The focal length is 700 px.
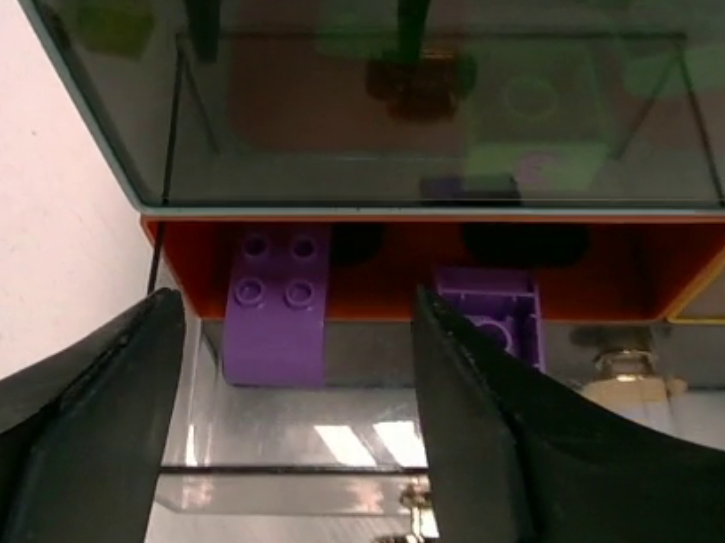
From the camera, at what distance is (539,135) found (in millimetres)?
149

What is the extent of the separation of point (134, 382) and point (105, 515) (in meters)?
0.021

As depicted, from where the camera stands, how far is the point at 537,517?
0.069m

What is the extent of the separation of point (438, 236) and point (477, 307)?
0.038 meters

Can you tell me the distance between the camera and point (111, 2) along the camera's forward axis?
0.113 meters

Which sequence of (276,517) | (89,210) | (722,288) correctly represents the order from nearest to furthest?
(722,288), (276,517), (89,210)

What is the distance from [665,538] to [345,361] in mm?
225

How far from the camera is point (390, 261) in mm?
251

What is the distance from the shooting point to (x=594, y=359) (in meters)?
0.276

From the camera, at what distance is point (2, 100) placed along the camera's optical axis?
400 mm

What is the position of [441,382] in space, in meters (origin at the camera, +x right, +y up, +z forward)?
(0.013, -0.018, 0.119)

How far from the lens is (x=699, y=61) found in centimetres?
12.9

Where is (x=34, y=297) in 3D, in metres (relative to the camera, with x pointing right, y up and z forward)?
(-0.165, -0.013, 0.341)

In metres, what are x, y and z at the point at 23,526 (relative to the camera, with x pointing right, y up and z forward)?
(-0.036, -0.027, 0.073)

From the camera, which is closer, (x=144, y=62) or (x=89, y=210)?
(x=144, y=62)

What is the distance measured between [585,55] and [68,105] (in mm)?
352

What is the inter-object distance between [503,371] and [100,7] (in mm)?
89

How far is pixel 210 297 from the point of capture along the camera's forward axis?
23.8 cm

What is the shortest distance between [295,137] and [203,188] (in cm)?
3.1

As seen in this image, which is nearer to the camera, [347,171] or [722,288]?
[347,171]

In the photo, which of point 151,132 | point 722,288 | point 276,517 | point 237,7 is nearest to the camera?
point 237,7

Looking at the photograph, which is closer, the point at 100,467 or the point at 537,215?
the point at 100,467

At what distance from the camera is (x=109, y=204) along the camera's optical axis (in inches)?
14.48
